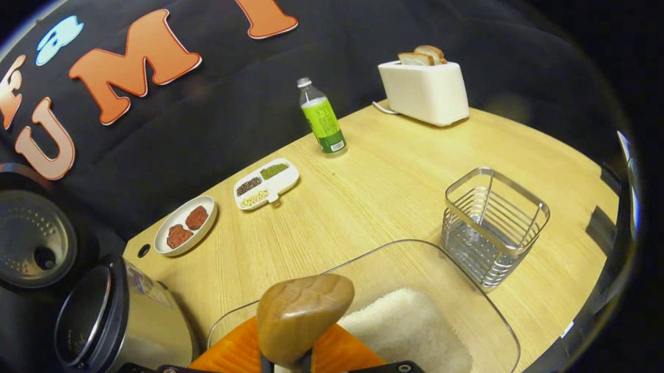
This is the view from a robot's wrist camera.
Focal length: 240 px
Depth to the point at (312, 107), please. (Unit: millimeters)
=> 452mm.
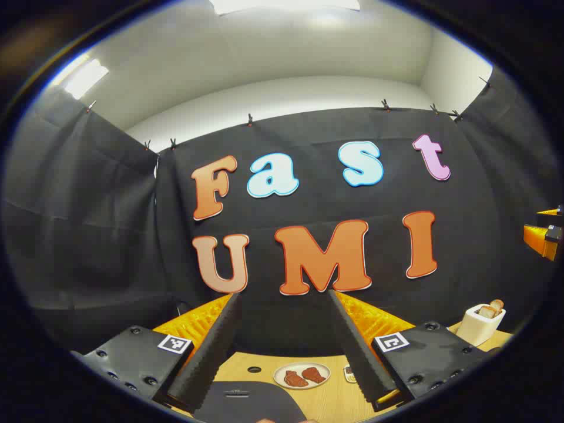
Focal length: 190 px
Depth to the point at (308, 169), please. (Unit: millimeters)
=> 804mm.
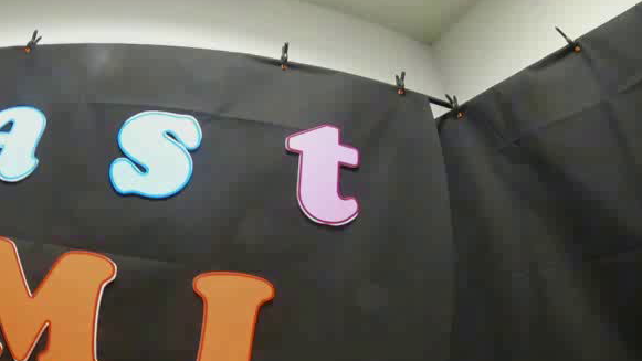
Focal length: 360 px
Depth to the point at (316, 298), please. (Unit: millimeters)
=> 713mm.
